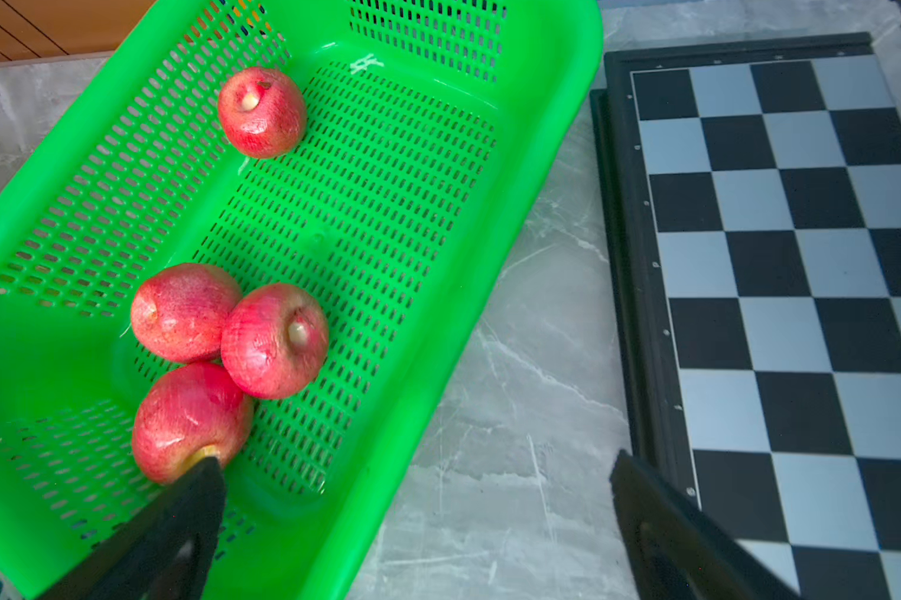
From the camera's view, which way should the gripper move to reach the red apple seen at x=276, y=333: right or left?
Left

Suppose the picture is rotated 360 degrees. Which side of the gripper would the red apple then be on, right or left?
Left

